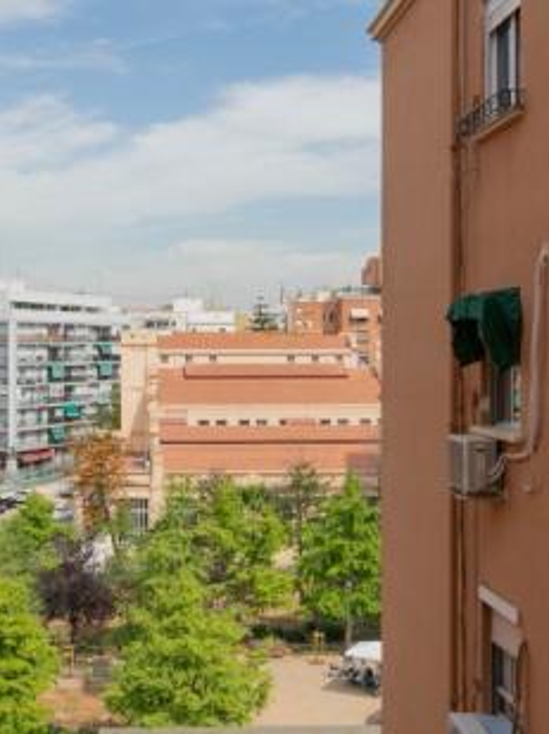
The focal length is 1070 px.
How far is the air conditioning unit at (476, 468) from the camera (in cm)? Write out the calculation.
Edge pixels: (474, 433), (474, 495)
Physical size ~ 33.1 cm
Size in the image = 495 - 433 = 62 px
Depth = focal length * physical size / size in the image = 1070 * 33.1 / 62 = 571.2 cm
